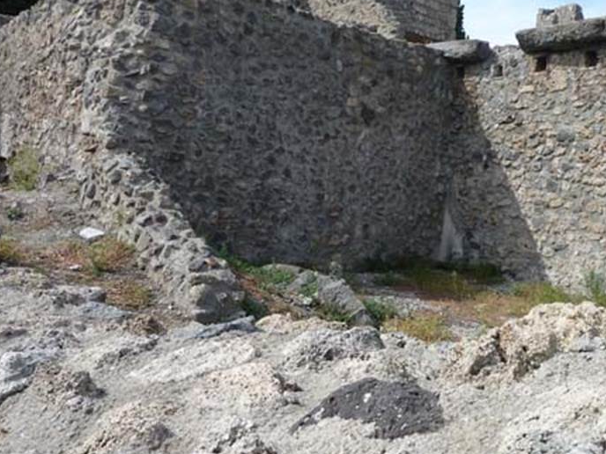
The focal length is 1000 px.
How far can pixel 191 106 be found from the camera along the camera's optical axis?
866cm

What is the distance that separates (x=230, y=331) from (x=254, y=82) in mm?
6194

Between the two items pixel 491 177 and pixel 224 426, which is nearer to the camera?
pixel 224 426

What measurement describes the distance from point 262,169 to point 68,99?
188 centimetres

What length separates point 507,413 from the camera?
6.72ft

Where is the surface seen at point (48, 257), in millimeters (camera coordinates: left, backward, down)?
(1825, -7177, 217)

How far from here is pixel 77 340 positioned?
3.32 metres

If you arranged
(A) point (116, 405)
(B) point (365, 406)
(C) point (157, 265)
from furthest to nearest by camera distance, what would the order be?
1. (C) point (157, 265)
2. (A) point (116, 405)
3. (B) point (365, 406)

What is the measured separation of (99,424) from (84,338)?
0.90 m

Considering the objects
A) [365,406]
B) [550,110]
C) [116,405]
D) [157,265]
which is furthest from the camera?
[550,110]

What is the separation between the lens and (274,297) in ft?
24.0

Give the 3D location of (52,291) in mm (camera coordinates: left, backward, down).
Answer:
(1106, -4428, 286)

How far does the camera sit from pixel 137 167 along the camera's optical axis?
26.2ft

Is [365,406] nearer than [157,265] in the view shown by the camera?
Yes

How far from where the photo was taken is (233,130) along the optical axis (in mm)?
9001

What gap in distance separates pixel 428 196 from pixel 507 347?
8859mm

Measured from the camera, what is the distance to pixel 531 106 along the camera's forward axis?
10463 mm

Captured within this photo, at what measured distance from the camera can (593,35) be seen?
31.9 feet

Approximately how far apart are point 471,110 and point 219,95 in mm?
3402

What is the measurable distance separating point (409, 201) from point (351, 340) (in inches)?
324

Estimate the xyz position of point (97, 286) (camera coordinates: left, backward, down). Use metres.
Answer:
(1.35, -6.57, 0.39)

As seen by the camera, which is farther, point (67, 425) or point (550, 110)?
point (550, 110)

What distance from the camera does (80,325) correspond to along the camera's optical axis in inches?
141
